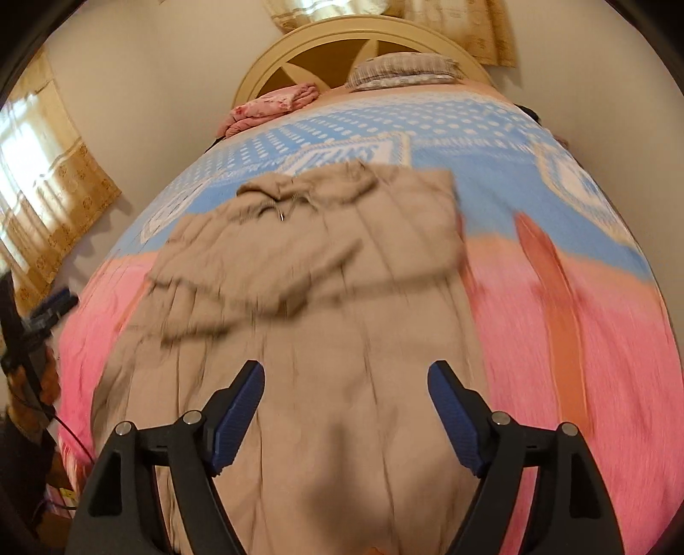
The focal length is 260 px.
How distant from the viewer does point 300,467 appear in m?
0.144

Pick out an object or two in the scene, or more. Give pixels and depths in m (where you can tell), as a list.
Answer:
- blue printed cover (491, 141): 0.459 m
- jacket (320, 255): 0.282 m
- striped pillow (401, 68)
- folded pink blanket (273, 107): 1.084 m

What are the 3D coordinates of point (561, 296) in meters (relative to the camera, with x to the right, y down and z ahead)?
(0.220, 0.003, 0.202)

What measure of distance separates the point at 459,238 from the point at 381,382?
0.552 feet

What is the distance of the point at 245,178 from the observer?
63.5 cm

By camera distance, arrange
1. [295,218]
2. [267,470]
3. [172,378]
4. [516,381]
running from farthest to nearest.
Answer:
[295,218] > [172,378] > [516,381] > [267,470]

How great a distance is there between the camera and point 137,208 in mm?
1481

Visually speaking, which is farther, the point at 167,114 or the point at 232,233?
the point at 167,114

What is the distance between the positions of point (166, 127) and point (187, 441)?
257.6 centimetres

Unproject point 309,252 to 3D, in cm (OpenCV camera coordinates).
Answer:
(-4.1, -4.8, 29.3)

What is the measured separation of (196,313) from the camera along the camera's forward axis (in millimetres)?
275

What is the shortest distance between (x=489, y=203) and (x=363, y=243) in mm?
211

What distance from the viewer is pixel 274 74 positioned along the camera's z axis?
4.215ft

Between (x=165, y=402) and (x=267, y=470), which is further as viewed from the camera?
(x=165, y=402)

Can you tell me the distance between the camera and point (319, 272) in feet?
0.875

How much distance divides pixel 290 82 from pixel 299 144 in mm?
1177

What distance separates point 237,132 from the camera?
3.927ft

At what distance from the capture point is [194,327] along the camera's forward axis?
26.1cm
